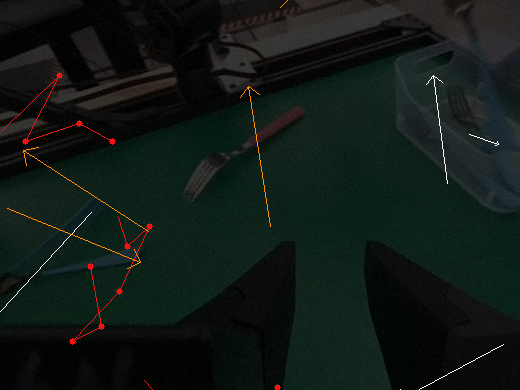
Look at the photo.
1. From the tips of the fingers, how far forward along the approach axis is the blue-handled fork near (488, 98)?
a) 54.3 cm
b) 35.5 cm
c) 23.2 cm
b) 35.5 cm
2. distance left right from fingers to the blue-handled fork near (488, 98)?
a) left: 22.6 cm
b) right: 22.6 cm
b) right: 22.6 cm
